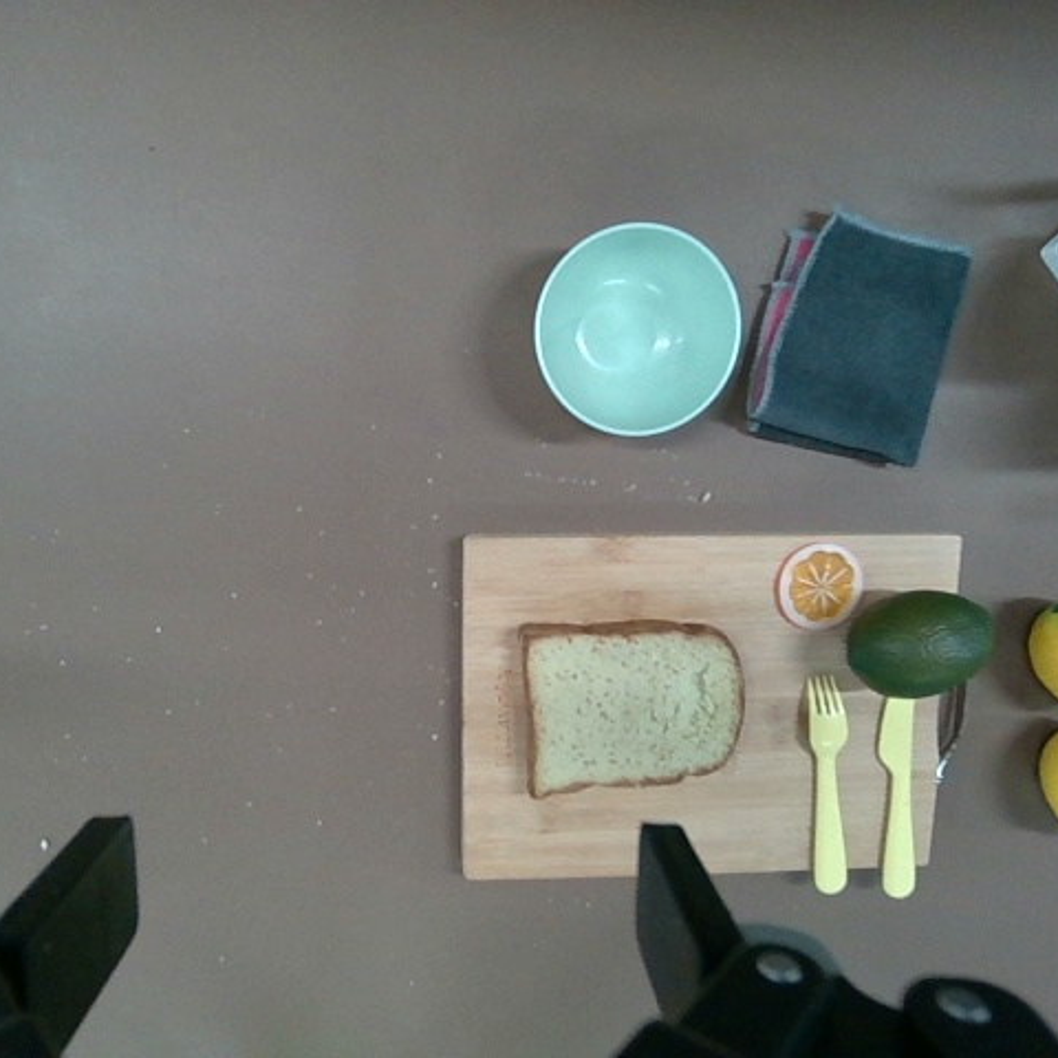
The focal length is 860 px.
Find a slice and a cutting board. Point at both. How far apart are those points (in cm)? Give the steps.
Slice: pixel (633, 699), depth ≈ 54.7 cm
Cutting board: pixel (746, 814), depth ≈ 58.2 cm
Gap in the image plane ≈ 12.1 cm
Depth gap = 58.2 - 54.7 = 3.5 cm
Total distance = √(gap in the image plane² + depth gap²) = √(12.1² + 3.5²) = 12.6 cm
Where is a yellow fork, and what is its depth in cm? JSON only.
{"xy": [825, 699], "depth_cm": 56.3}
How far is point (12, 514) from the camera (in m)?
0.545
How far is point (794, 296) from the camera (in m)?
0.526
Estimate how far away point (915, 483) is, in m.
0.564
